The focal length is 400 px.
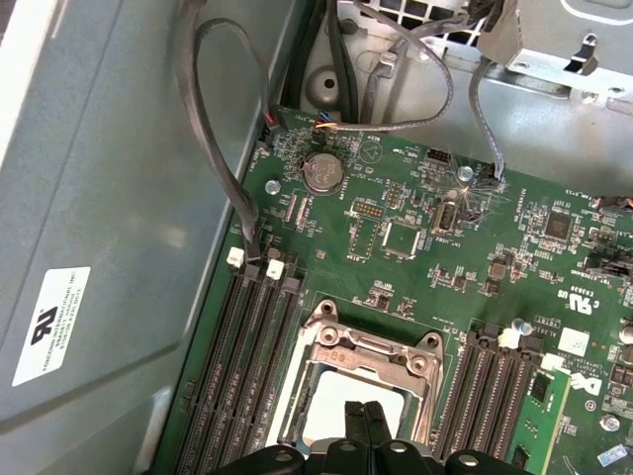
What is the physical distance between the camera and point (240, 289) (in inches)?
8.04

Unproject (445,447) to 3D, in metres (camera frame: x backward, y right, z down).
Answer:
(-0.194, 0.064, 0.102)

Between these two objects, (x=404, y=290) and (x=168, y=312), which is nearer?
(x=168, y=312)

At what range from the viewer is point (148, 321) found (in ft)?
0.516

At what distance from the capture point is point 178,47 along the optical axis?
0.366 feet

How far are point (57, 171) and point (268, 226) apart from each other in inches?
4.96

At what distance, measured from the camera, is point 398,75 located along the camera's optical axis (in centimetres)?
22.6

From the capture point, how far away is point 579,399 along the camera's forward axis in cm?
19.3

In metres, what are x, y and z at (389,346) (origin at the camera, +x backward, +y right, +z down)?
(-0.196, 0.036, 0.052)

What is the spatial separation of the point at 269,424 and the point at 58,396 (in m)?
0.112

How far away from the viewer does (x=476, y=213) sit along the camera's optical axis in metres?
0.201

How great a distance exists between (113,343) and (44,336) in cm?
3.7

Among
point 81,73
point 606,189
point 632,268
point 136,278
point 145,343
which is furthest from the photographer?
point 606,189

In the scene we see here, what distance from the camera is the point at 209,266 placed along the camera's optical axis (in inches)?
8.02

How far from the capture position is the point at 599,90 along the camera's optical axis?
132 millimetres

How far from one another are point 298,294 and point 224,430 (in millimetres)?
80

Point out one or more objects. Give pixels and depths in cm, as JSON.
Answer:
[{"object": "cpu cover", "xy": [371, 348], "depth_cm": 19.7}]

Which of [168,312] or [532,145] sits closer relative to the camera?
[168,312]
